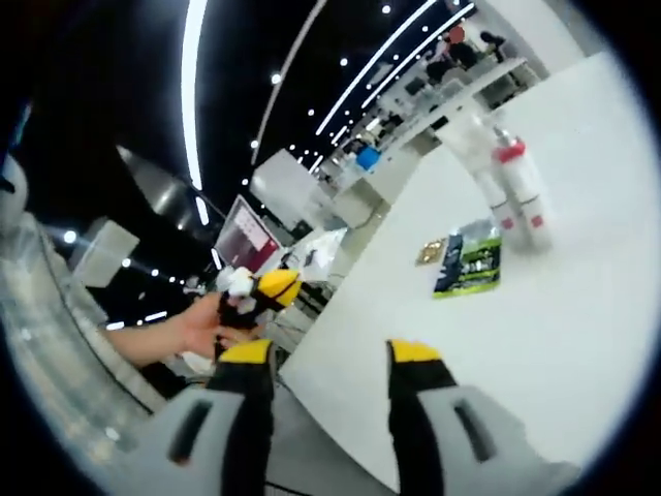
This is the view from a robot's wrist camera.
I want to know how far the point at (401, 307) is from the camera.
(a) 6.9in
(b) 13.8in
b
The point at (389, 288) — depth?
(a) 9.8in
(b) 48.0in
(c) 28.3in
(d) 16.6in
d
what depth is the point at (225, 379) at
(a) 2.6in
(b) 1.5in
a
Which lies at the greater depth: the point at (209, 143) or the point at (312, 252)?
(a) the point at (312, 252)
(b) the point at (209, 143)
b
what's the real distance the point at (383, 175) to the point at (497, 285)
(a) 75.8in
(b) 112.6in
b
